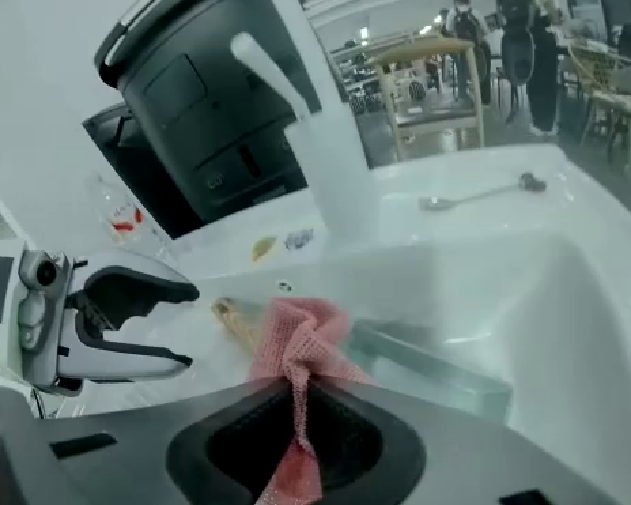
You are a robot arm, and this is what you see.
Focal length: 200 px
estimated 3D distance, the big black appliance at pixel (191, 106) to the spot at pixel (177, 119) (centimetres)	5.4
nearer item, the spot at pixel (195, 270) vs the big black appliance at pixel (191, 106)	spot at pixel (195, 270)
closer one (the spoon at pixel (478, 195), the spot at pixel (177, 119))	spoon at pixel (478, 195)
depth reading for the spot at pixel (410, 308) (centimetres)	21.8
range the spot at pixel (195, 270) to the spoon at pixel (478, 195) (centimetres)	40.2
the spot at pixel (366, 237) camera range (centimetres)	20.0
